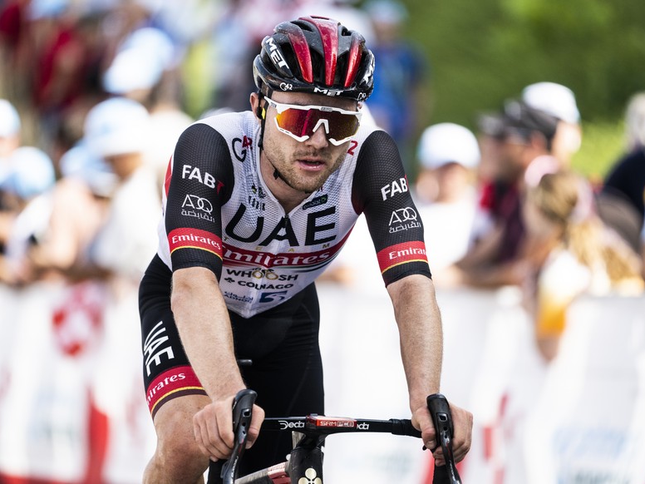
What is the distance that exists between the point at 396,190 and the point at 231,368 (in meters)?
1.64

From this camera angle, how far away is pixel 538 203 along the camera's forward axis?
1446 cm

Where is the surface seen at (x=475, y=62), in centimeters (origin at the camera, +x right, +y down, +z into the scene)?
(189, -222, 3007)

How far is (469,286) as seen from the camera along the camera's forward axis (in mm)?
15808

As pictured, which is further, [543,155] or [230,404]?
[543,155]

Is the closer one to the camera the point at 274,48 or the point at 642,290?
the point at 274,48

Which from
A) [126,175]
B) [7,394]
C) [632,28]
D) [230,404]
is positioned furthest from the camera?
[632,28]

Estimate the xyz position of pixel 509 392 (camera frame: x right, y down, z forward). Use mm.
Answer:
(1156, 925, 14963)

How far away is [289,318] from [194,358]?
2833 mm

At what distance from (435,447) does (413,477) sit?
329 inches

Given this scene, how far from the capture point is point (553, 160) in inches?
628

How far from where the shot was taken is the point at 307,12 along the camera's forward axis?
23923mm

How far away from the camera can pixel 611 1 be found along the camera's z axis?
27.4 m

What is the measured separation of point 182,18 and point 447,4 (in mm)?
4001

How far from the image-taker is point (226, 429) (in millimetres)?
7361

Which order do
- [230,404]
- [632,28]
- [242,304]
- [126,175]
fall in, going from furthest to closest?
[632,28] > [126,175] > [242,304] > [230,404]

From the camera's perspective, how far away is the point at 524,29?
29.1 meters

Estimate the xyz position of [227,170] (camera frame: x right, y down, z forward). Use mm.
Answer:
(-365, -276, 9322)

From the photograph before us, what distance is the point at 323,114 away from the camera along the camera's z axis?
8.69 metres

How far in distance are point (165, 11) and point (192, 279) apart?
2065cm

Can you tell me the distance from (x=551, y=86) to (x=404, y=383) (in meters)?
2.29

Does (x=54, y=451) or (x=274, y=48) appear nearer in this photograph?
(x=274, y=48)

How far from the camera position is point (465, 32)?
30.9 metres
